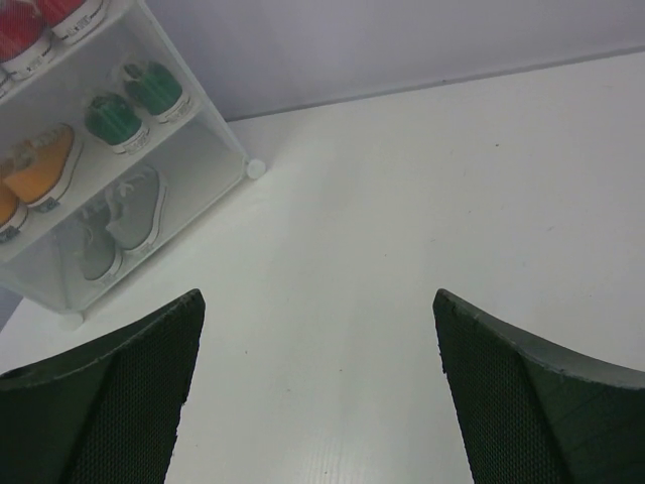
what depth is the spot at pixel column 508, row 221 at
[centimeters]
48.2 cm
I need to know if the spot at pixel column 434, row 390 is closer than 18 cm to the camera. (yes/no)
no
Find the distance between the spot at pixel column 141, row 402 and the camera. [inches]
3.8 in
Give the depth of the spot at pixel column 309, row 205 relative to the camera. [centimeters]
62.1 cm
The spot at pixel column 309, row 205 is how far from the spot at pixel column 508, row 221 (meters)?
0.286 m
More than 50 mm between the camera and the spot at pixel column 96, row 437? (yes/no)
yes
